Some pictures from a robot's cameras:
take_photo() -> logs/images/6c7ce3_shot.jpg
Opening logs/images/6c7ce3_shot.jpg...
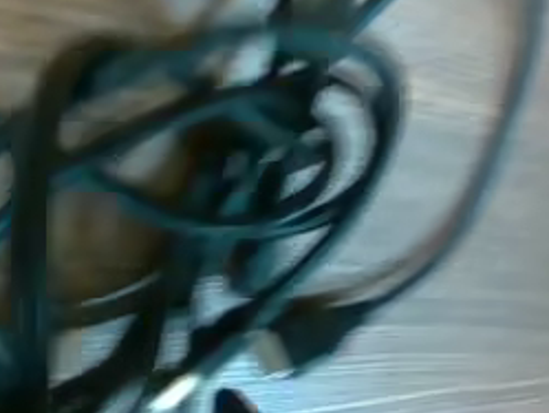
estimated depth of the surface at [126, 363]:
0.215 m
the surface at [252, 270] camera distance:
0.232 m
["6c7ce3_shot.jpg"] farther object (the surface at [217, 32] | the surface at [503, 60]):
the surface at [503, 60]
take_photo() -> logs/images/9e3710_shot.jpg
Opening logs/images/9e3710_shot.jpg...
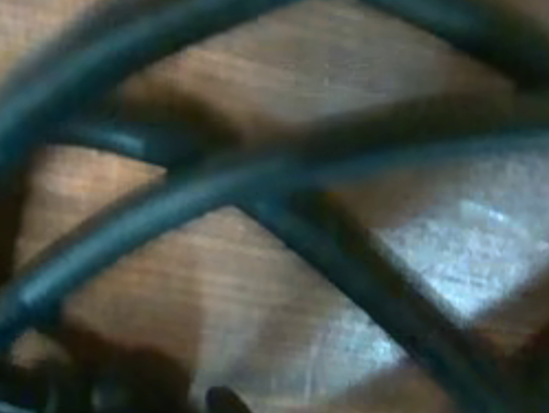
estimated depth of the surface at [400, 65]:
0.089 m
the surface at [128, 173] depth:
0.088 m
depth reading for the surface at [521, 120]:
0.091 m
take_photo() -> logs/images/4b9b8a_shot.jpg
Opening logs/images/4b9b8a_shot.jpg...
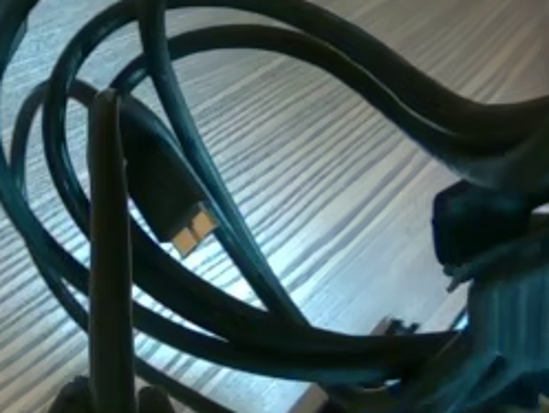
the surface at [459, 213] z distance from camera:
0.130 m
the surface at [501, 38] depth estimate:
0.691 m
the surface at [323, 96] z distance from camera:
0.470 m
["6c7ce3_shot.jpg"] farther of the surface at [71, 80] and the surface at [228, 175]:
the surface at [228, 175]
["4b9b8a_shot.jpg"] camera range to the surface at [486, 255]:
0.126 m
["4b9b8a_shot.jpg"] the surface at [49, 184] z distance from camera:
0.305 m
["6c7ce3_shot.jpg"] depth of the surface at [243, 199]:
0.212 m
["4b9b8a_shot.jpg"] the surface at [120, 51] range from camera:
0.331 m
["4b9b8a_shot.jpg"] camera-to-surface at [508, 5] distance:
0.696 m
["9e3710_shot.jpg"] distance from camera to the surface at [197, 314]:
0.103 m
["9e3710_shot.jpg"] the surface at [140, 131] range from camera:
0.081 m
